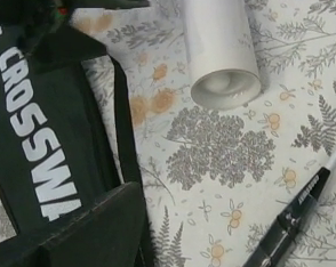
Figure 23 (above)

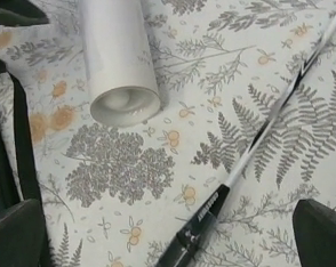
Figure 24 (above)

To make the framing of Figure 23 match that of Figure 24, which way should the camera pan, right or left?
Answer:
Right.
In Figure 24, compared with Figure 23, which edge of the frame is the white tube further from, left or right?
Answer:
Right.
